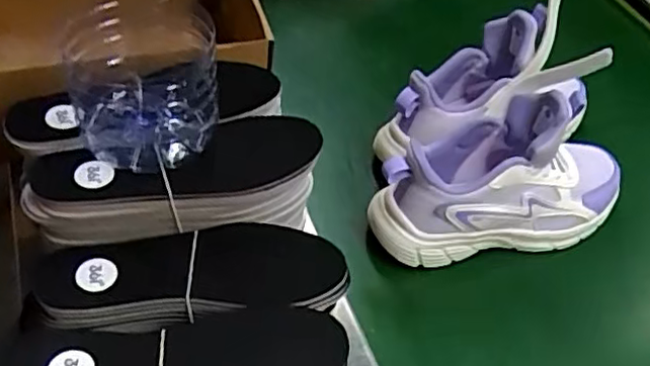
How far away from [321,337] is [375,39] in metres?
0.551

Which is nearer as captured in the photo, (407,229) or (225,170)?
(225,170)

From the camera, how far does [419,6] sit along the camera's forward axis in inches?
34.92

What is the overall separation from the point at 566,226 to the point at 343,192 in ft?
0.677

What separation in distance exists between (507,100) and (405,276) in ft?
0.577

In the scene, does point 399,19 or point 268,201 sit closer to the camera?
point 268,201

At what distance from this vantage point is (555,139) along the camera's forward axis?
53.9 centimetres

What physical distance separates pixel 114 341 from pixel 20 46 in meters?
0.401

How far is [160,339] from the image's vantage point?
429 millimetres

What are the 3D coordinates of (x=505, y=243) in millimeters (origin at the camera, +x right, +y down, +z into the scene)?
(160, 53, 593)

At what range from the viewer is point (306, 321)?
454 mm

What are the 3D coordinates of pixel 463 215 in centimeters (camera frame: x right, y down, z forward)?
(11.4, 2.7, 55.3)

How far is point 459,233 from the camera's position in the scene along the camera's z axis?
565 mm

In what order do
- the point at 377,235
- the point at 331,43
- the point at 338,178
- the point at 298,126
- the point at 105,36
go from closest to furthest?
the point at 105,36 → the point at 298,126 → the point at 377,235 → the point at 338,178 → the point at 331,43

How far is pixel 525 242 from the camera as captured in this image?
1.952 ft

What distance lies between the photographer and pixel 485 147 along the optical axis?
599mm

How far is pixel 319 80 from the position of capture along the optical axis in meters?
0.762

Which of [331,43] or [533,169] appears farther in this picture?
[331,43]

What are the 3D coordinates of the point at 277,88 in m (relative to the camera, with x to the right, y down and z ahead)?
(-0.038, -0.077, 0.545)

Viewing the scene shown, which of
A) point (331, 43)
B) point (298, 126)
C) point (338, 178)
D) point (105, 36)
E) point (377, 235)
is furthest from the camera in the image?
point (331, 43)

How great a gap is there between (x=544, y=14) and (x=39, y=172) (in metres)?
0.450

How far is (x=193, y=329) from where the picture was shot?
0.446m

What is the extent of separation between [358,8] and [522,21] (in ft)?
0.938
